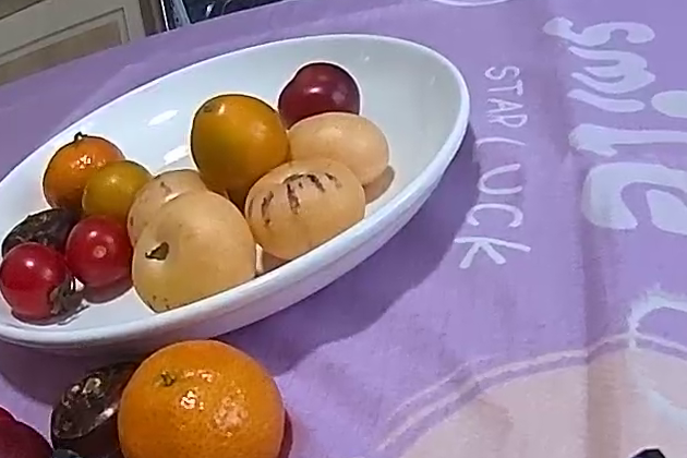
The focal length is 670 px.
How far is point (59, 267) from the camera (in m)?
0.258
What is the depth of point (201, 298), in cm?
21.8
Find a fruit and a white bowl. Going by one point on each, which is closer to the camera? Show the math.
Fruit: pixel (200, 412), depth ≈ 16.8 cm
White bowl: pixel (411, 92), depth ≈ 32.0 cm
Compare the depths: 16.8 < 32.0
Closer: fruit
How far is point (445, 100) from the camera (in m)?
0.289
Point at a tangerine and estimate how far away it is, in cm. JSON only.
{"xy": [72, 166], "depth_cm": 31.1}
